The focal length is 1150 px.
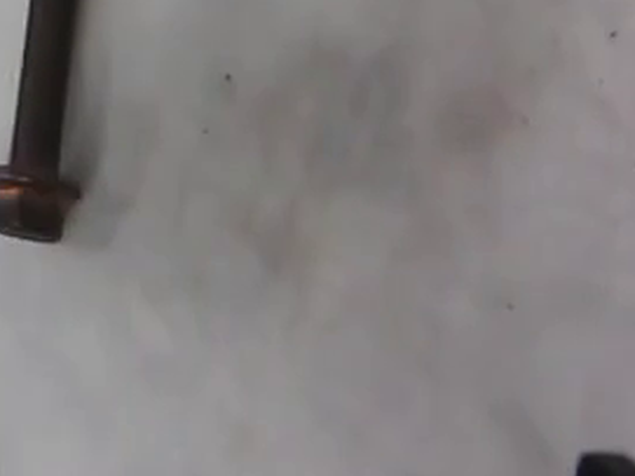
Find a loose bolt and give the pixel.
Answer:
(41,3)

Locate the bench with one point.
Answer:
(593, 26)

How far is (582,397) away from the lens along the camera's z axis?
0.767ft

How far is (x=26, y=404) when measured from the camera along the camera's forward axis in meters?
0.248

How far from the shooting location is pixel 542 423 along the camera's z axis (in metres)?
0.234

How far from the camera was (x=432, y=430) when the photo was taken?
0.237 meters

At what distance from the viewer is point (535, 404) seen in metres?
0.234

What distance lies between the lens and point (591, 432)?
23.3 centimetres

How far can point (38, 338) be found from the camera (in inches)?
9.81

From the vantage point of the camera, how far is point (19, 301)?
0.251 metres
